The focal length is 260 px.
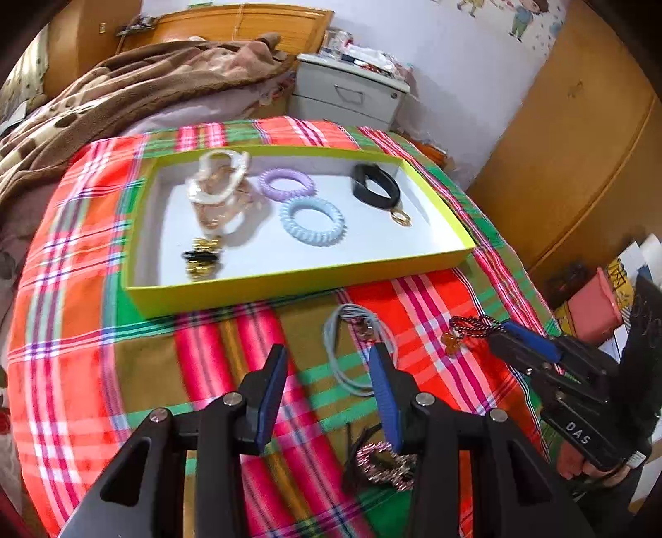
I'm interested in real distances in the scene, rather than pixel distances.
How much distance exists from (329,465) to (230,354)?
85mm

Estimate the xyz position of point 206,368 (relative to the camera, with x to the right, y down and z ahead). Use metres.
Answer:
(-0.068, 0.047, 0.127)

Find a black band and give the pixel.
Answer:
(374, 183)

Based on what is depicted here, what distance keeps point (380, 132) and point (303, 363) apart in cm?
43.3

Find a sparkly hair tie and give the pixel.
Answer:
[381, 459]

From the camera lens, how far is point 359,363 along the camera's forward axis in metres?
0.155

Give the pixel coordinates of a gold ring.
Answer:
(399, 217)

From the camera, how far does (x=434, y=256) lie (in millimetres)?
189

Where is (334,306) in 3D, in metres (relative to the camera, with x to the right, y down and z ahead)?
(0.005, 0.015, 0.171)

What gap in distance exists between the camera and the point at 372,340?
6.49 inches

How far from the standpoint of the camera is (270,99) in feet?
2.303

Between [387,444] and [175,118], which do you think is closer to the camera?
[387,444]

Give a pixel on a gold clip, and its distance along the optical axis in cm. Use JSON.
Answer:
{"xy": [201, 259], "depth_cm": 15.1}

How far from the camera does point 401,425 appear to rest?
6.8 centimetres

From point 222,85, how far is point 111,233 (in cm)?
52.0

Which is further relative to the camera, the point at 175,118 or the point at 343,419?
the point at 175,118

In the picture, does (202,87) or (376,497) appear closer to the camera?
(376,497)

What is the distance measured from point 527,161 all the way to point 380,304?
1.133 metres

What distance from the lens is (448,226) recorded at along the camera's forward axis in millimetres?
239

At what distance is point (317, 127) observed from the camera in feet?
1.081

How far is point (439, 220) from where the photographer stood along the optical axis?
0.250m

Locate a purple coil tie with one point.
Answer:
(286, 183)

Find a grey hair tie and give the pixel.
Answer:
(352, 347)
